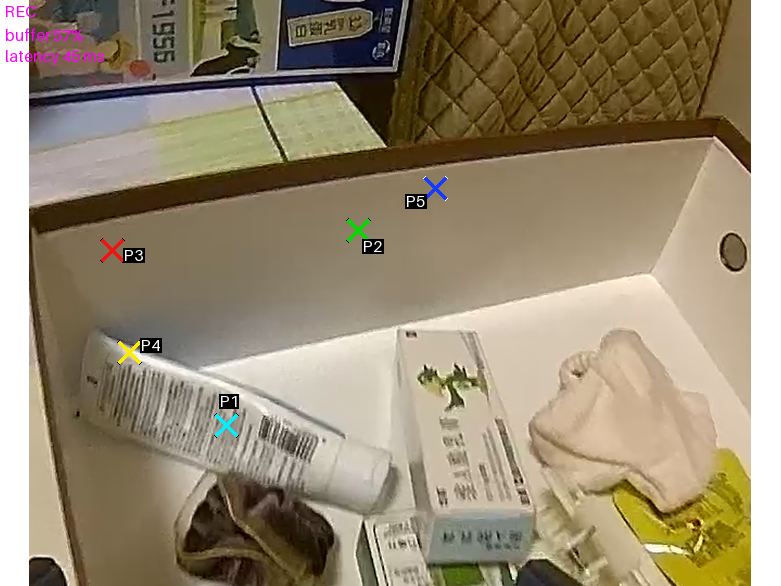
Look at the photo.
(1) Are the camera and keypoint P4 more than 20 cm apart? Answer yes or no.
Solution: Yes.
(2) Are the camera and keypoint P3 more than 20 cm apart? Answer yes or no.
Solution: Yes.
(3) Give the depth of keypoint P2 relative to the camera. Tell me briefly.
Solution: 35 cm.
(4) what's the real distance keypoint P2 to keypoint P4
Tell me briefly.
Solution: Around 11 cm.
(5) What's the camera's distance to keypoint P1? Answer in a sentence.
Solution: I'd estimate 33 cm.
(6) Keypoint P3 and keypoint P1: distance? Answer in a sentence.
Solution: I get 9 cm.
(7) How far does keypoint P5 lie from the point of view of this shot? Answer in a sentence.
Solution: I'd say 35 cm.
